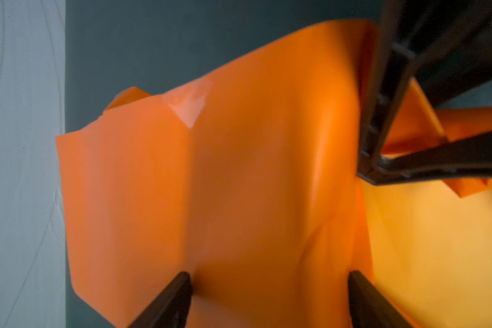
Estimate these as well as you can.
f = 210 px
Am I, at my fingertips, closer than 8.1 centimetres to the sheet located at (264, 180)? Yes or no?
yes
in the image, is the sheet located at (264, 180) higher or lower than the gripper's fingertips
higher
